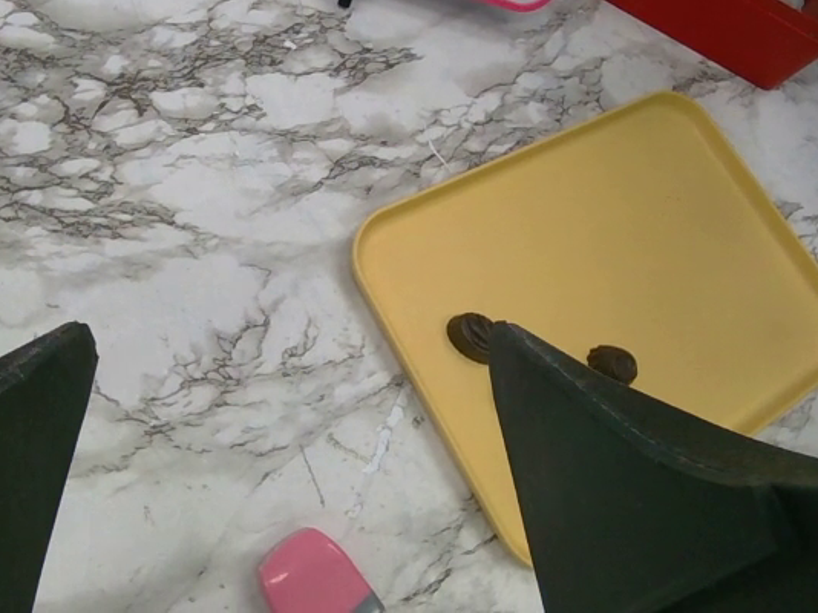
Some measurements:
With respect to the marble, does a rightward slide of the gripper in the camera image move it away from it or toward it?
Answer:
away from it
If only the left half of the picture were kept, would the marble be cropped out?
Answer:
no
